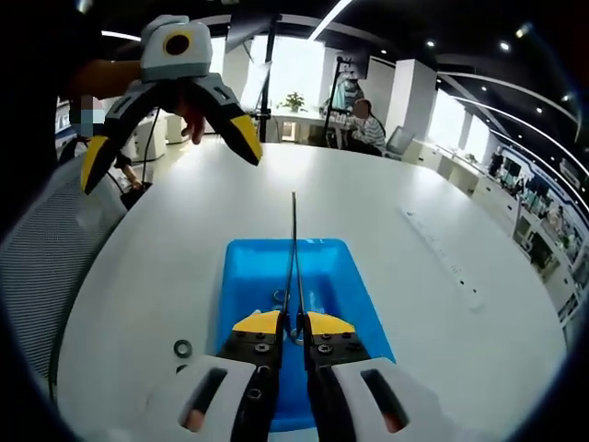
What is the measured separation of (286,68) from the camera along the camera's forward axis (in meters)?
2.854

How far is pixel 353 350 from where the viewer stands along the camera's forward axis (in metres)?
0.065

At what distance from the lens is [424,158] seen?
270.3 cm

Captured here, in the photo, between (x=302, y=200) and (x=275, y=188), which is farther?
(x=275, y=188)

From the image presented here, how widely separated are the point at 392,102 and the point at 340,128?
258.0 centimetres

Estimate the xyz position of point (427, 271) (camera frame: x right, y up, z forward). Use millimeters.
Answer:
(207, -73, 250)

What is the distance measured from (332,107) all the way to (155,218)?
1893 millimetres

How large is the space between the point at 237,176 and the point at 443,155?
3.023 m

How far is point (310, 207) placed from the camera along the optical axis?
13.94 inches

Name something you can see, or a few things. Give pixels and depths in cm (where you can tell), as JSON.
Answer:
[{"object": "blue container", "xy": [340, 277], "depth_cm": 19.5}, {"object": "tweezers", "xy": [294, 259]}]

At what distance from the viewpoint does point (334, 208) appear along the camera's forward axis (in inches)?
14.34

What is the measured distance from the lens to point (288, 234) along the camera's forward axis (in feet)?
0.940

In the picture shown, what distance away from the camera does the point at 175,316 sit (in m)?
0.156

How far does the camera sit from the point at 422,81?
8.343 ft

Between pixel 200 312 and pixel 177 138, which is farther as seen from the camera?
pixel 177 138

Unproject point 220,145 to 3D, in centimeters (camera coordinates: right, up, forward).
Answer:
(-28.4, 29.8, 65.2)

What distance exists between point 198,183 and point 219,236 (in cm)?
19.6
